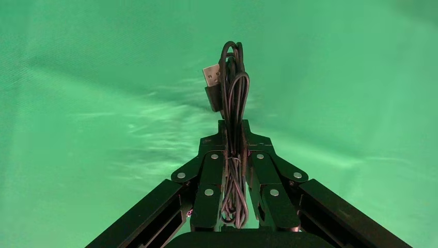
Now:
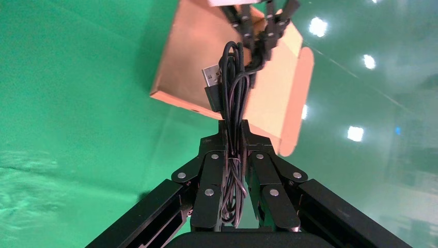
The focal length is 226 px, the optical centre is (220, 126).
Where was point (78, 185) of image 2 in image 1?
[282, 136]
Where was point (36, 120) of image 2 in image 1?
[224, 25]
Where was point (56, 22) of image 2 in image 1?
out of view
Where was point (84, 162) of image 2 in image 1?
[291, 99]
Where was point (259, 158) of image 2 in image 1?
on the gripper
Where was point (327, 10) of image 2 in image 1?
out of view
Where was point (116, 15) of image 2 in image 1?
out of view
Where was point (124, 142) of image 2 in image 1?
[350, 64]
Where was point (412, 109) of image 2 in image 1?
out of view
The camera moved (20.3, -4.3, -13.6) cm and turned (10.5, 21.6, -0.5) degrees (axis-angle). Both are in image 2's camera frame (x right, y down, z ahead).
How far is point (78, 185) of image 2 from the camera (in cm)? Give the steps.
Match in image 1: (282, 136)
Lens distortion: small
Without the rotation = (282, 136) rotated by (-10.5, -21.6, 0.5) degrees = (195, 178)
Shift in x = 195 - 78 = 117 px
Pixels from centre = 195 - 220 = -25 px
Depth = (focal length * move right - pixels from centre * move ahead) / shift = (226 * 20.3 - (-25) * (-13.6)) / 117 = (4587.8 - 340) / 117 = 4247.8 / 117 = 36.3 cm
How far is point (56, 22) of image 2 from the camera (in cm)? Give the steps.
Match in image 1: out of view, so can't triangulate
Estimated depth ≈ 33.8 cm
